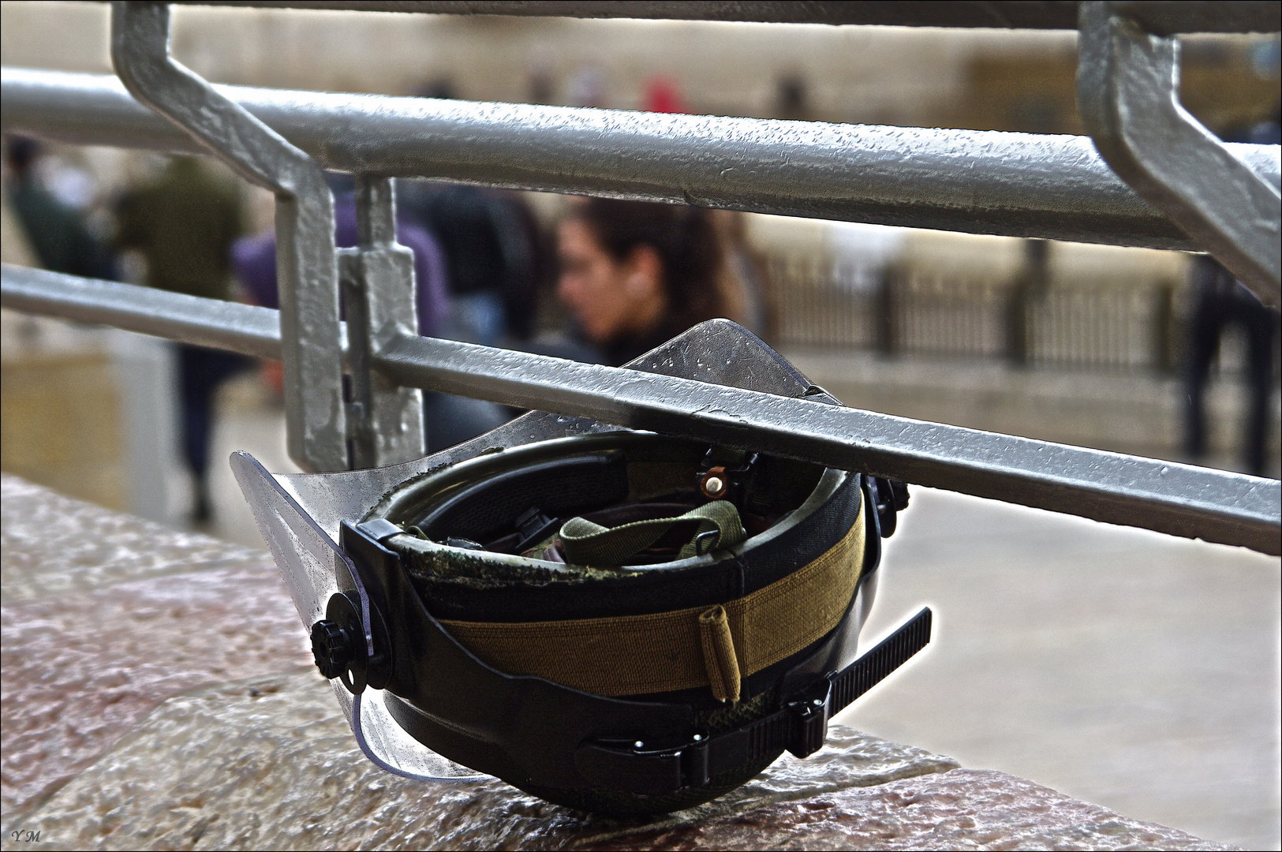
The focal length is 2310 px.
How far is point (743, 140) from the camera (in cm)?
125.1
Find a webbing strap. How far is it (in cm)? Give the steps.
Pixel: (680, 633)
Edge pixels: (487, 664), (849, 603)
Span in the image = sqrt((849 - 487)^2 + (664 - 603)^2) = 367 px
True span: about 19.4 cm
Depth = focal length * true span / span in the image = 2310 * 19.4 / 367 = 122.1 cm
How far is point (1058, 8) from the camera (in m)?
1.084
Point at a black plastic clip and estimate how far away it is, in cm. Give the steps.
Pixel: (810, 720)
Edge pixels: (799, 756), (824, 678)
Span in the image = sqrt((824 - 799)^2 + (756 - 678)^2) = 82 px
True span: about 4.4 cm
Depth = focal length * true span / span in the image = 2310 * 4.4 / 82 = 124.0 cm
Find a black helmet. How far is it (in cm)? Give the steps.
Pixel: (592, 599)
Edge pixels: (295, 599), (926, 615)
Span in the image = sqrt((926 - 295)^2 + (615 - 599)^2) = 631 px
True span: about 34.0 cm
Depth = focal length * true span / span in the image = 2310 * 34.0 / 631 = 124.5 cm
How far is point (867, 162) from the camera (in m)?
1.208
